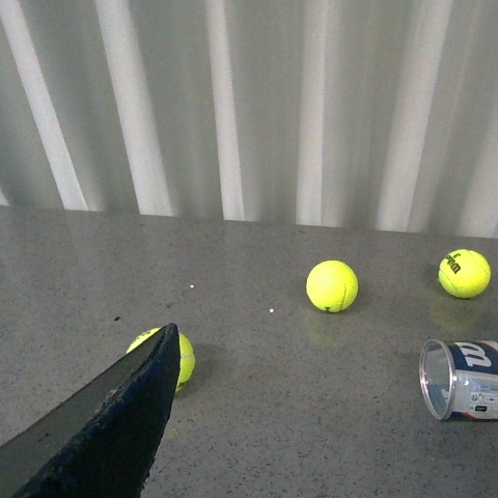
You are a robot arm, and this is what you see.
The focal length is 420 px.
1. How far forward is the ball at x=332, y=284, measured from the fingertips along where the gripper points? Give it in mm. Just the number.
357
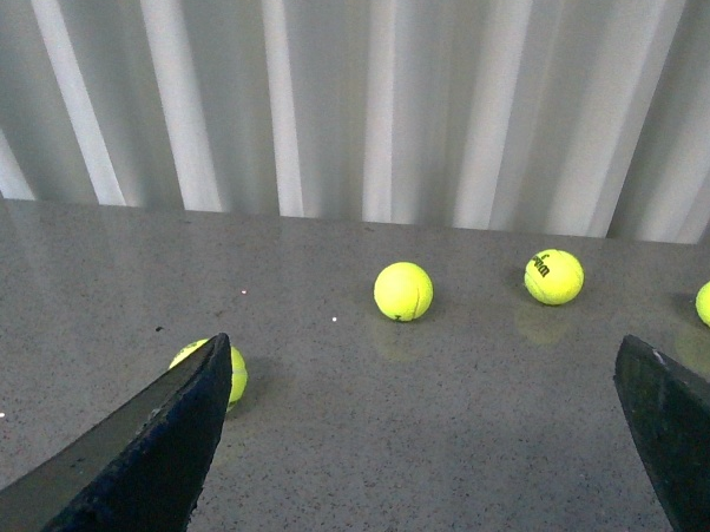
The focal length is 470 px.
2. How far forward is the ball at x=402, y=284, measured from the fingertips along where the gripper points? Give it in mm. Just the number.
360
